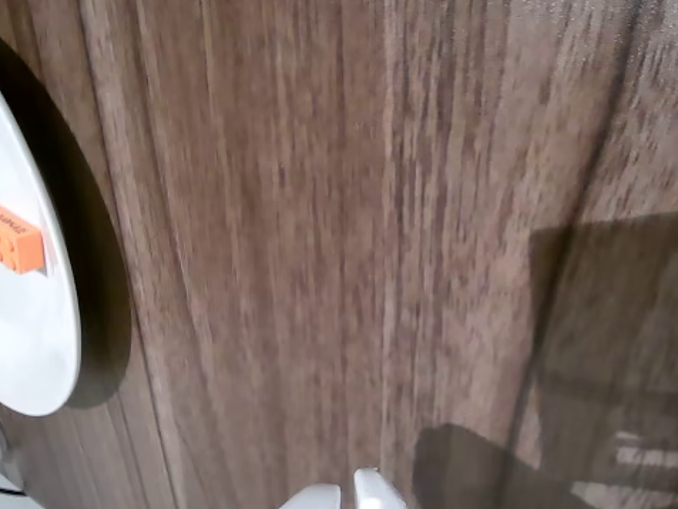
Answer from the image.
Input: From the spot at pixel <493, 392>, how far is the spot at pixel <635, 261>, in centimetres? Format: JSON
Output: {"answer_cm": 4.0}
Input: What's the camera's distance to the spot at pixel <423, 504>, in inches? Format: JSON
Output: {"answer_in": 5.3}
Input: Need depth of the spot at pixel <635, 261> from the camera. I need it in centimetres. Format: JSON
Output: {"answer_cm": 9.4}
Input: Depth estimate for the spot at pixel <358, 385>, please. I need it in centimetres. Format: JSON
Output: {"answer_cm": 13.6}
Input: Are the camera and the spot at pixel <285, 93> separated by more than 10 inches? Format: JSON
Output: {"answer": false}
